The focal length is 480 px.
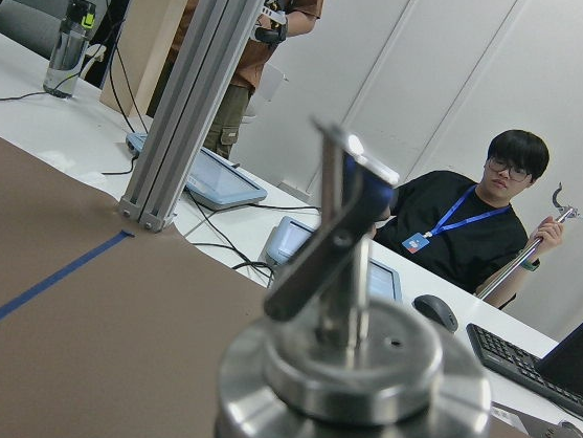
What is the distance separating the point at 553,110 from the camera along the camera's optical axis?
2285 mm

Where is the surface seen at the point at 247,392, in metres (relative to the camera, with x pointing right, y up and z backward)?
(-0.015, -0.060, -0.168)

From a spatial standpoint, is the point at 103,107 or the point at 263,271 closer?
the point at 263,271

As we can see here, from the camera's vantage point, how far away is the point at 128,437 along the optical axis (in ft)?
1.241

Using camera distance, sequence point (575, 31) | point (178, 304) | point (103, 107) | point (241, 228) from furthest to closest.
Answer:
1. point (575, 31)
2. point (103, 107)
3. point (241, 228)
4. point (178, 304)

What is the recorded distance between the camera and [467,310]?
1.209 m

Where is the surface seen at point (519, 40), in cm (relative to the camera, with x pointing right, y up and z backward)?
(105.3, 82.4, -222.4)

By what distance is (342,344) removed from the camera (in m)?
0.169

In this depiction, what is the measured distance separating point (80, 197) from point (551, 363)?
0.714 m

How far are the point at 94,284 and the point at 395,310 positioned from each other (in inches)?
15.95

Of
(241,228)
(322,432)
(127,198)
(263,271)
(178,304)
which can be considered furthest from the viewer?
(241,228)

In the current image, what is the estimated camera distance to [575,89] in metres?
2.241

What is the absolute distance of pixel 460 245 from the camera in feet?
5.471

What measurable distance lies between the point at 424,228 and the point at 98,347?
4.714 ft

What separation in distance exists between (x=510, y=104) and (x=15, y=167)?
7.360 ft

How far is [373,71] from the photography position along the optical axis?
93.50 inches

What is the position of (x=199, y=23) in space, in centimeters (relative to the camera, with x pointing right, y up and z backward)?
(-10.4, 22.1, -54.4)

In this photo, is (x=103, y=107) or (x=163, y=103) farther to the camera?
(x=103, y=107)

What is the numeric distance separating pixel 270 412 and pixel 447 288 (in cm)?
119.5

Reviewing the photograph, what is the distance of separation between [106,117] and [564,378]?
3.655 feet

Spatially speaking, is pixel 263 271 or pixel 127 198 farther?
pixel 263 271

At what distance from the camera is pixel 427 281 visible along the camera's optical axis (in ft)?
4.108

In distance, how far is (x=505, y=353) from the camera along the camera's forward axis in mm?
1042
